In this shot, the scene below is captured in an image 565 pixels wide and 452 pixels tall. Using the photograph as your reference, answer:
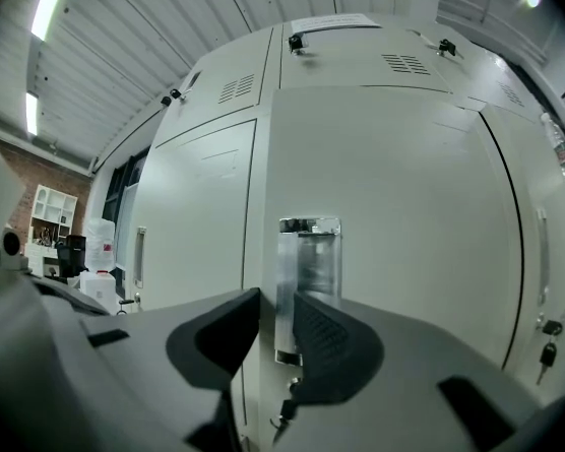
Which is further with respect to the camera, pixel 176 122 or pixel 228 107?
pixel 176 122

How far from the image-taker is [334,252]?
114 millimetres

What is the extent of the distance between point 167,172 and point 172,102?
10.61 inches

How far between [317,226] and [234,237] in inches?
3.44

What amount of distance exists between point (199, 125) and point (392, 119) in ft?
0.922

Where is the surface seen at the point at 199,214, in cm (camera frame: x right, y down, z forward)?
(-10.3, -1.3, 17.6)

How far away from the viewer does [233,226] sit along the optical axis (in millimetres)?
159

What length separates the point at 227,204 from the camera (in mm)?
165

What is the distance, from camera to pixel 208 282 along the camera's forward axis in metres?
0.158

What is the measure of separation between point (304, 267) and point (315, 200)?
54 mm

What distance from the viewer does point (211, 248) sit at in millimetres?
163

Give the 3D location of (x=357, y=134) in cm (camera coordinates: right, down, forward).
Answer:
(6.9, -8.2, 11.8)

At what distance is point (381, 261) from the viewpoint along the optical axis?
10.8 centimetres

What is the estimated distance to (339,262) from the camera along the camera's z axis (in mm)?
113

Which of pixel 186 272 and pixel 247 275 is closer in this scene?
pixel 247 275

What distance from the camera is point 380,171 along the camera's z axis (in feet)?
0.370

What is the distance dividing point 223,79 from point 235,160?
0.788ft

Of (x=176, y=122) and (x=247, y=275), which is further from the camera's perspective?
(x=176, y=122)

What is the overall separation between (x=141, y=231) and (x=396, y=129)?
392 millimetres

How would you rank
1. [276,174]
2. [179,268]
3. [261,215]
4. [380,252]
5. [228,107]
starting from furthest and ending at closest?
1. [228,107]
2. [179,268]
3. [261,215]
4. [276,174]
5. [380,252]

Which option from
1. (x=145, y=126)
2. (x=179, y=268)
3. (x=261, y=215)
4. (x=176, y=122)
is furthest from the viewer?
(x=145, y=126)

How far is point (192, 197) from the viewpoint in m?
0.185

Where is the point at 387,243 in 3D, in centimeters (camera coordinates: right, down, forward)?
(8.3, 1.4, 10.8)
